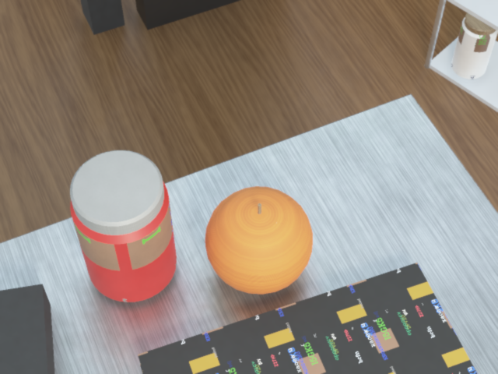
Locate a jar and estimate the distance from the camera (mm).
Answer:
(124, 225), 593 mm

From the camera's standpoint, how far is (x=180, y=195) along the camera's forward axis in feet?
2.412

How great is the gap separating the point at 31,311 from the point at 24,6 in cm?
161.1

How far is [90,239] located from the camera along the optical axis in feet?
2.000

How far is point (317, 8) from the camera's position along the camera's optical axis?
2118mm

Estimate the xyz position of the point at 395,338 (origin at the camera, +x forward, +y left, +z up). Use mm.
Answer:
(644, -105, -108)

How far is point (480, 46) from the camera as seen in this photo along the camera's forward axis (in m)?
1.887

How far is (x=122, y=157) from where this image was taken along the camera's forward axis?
24.48 inches

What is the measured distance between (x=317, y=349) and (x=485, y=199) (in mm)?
201

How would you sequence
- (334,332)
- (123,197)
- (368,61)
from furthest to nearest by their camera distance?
(368,61), (334,332), (123,197)

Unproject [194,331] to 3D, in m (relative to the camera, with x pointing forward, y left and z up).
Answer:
(0.666, 0.040, -0.106)

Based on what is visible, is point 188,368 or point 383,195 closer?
point 188,368

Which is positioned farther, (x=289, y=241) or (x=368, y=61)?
(x=368, y=61)

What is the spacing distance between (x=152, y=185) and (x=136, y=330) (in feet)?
0.403

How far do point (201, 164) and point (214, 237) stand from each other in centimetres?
121.9

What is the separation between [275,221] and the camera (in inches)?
25.03

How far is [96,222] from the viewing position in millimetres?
593

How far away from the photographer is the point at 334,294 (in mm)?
664
